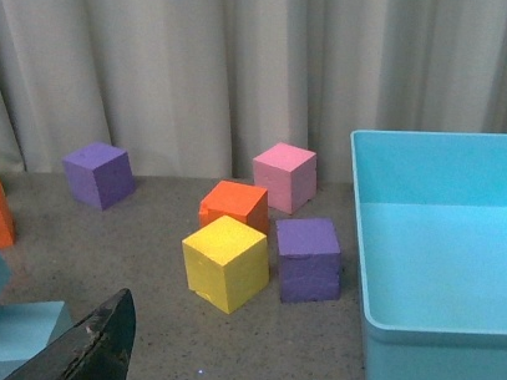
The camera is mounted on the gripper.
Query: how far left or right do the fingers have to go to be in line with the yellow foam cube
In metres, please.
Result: left 0.066
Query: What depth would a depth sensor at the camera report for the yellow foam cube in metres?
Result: 0.456
